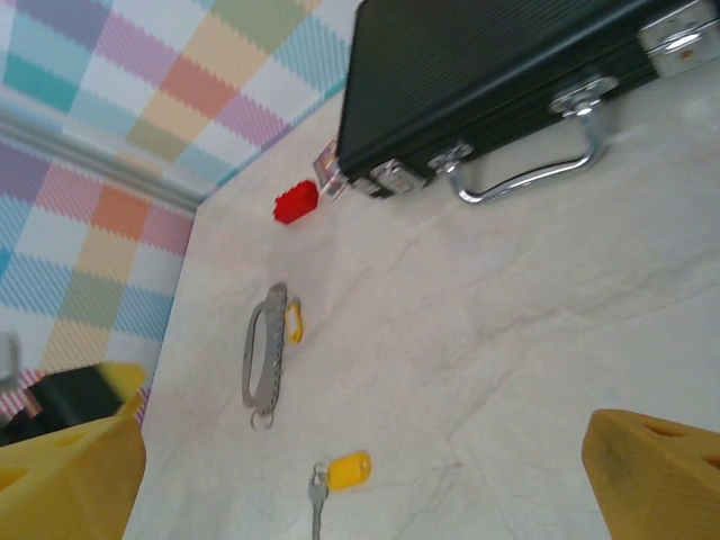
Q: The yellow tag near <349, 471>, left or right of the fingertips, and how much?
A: 0.7 centimeters left
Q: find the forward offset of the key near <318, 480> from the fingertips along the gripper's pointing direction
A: 18.1 centimeters
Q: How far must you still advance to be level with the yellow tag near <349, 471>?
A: 16.7 centimeters
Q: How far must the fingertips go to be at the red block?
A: 44.0 centimeters
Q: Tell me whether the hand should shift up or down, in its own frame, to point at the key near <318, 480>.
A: down
